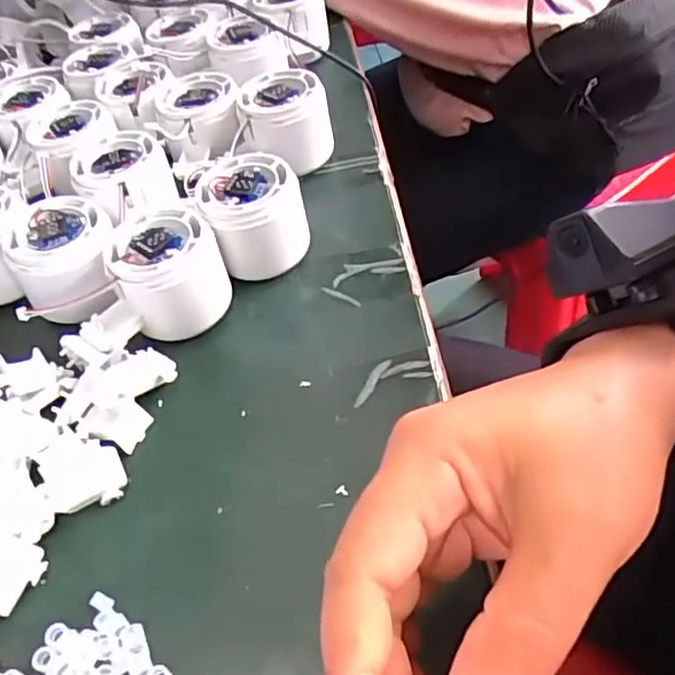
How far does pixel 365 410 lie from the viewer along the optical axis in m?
0.318

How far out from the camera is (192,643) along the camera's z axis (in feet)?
0.840

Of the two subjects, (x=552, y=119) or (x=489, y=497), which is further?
(x=552, y=119)

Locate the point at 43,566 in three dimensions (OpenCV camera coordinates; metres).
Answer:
(-0.126, 0.098, 0.284)

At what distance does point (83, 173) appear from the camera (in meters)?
0.393

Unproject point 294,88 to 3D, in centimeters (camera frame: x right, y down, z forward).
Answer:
(-2.8, -16.1, 42.8)

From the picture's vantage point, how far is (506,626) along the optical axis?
0.534ft

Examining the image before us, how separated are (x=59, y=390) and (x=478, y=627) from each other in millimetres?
250

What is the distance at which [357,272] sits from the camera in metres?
0.379

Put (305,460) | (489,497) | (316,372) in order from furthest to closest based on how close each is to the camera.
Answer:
(316,372) → (305,460) → (489,497)

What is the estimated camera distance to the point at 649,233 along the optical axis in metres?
0.230

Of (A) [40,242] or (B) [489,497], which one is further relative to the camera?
(A) [40,242]

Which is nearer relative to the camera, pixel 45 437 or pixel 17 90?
pixel 45 437

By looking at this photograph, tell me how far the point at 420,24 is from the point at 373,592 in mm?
575

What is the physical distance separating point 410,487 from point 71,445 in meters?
0.198

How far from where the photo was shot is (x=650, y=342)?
23.0cm

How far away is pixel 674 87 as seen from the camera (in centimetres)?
64.9

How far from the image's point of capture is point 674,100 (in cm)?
65.8

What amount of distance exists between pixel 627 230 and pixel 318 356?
16.3 cm

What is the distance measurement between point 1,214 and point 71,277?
67 mm

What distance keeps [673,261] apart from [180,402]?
226 mm

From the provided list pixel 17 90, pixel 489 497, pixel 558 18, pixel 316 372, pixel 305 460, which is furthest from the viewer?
pixel 558 18

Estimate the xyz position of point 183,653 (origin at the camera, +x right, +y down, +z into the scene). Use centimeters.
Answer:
(-5.9, 12.0, 25.3)
